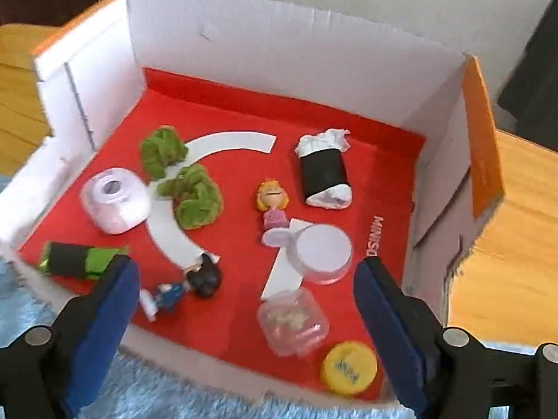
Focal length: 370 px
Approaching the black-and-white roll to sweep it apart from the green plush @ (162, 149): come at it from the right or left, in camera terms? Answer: Left.
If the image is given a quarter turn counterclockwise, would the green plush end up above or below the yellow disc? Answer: Below.
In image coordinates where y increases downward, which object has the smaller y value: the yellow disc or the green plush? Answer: The green plush.
